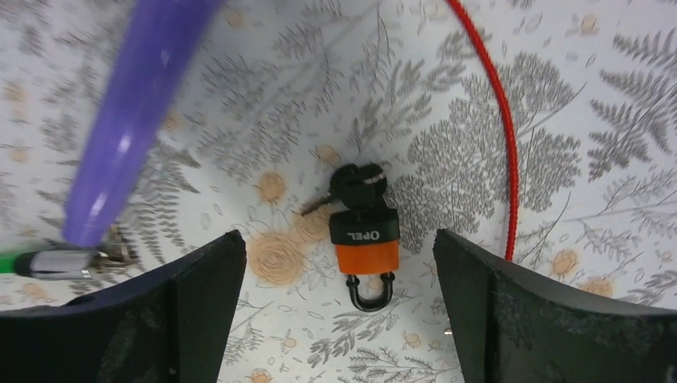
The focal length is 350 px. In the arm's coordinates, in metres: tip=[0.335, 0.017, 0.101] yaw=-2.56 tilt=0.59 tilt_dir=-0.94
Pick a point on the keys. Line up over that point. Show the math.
Keys: at (356, 182)
Spot straight below the gripper: (345, 192)
Gap right in the image ≈ 0.007 m
Gap up in the image ≈ 0.006 m
Image right, in the arm's axes = (cos(yaw), sin(yaw)) = (cos(-2.56), sin(-2.56)) = (-0.836, -0.549)
Image up, in the arm's axes = (-sin(yaw), cos(yaw)) = (0.549, -0.836)
Move = gap right × image right + gap up × image up = 0.007 × (-0.836, -0.549) + 0.006 × (0.549, -0.836) = (-0.003, -0.009) m
New position = tip + move = (0.335, 0.017) + (-0.003, -0.009) = (0.332, 0.008) m
Distance to move = √((-0.003)² + (-0.009)²) = 0.009 m
Lined up before the move (within 0.02 m)? 0.009 < 0.02, so yes
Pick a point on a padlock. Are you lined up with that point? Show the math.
Padlock: at (365, 246)
Spot straight below the gripper: (345, 192)
Gap right in the image ≈ 0.013 m
Gap up in the image ≈ -0.035 m
Image right, in the arm's axes = (cos(yaw), sin(yaw)) = (cos(-2.56), sin(-2.56)) = (-0.836, -0.549)
Image up, in the arm's axes = (-sin(yaw), cos(yaw)) = (0.549, -0.836)
Move = gap right × image right + gap up × image up = 0.013 × (-0.836, -0.549) + (-0.035) × (0.549, -0.836) = (-0.030, 0.022) m
New position = tip + move = (0.335, 0.017) + (-0.030, 0.022) = (0.305, 0.039) m
Distance to move = √((-0.030)² + 0.022²) = 0.037 m
Lined up (within 0.02 m)? 0.037 ≥ 0.02, so no
